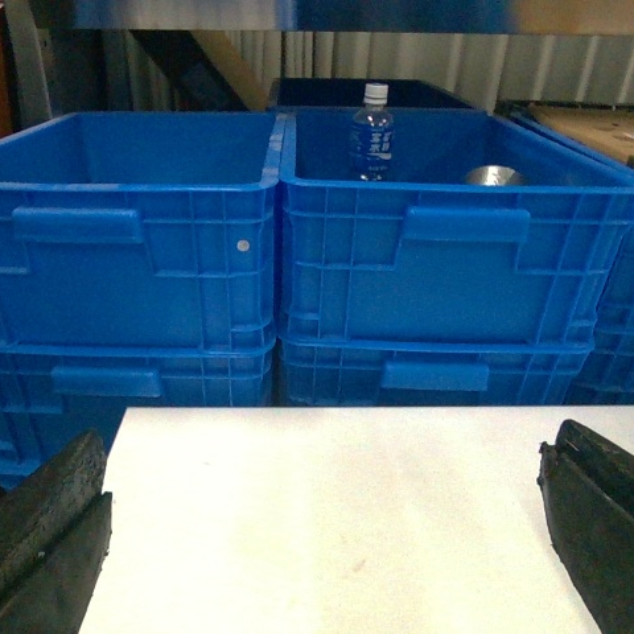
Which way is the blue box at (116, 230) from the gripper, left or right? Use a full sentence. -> With respect to the fingers, the blue box at (116, 230) is located on the left.
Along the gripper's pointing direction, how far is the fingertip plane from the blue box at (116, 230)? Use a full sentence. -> The remaining forward travel before the fingers are even with the blue box at (116, 230) is 12.8 inches.
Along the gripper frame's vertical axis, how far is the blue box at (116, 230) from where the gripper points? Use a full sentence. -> The TCP, moving up or down in the gripper's frame to center on the blue box at (116, 230), needs to go 3.0 inches down.
